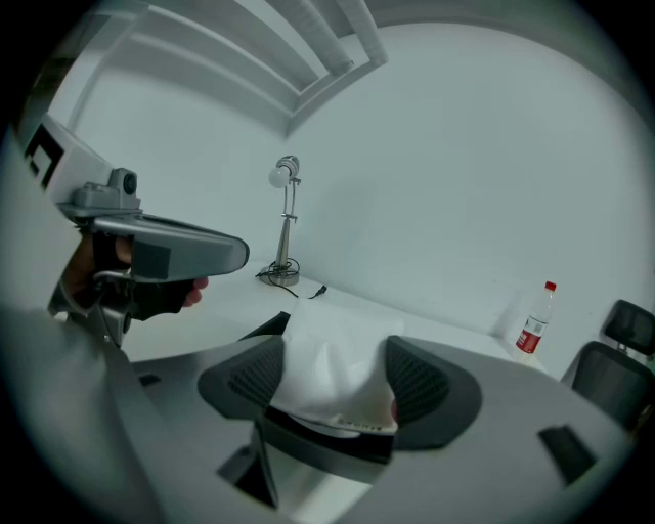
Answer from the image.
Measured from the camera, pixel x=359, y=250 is 55.7 centimeters away.
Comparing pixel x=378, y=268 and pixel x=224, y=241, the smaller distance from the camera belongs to pixel x=224, y=241.
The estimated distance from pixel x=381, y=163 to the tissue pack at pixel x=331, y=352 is 60.3 centimeters.
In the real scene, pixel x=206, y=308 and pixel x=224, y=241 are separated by 35.6 centimeters, point to point.
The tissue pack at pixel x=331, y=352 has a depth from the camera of 8.7 centimeters.
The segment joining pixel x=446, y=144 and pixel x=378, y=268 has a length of 49.6 centimeters.
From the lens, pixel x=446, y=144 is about 36.9 centimeters away.
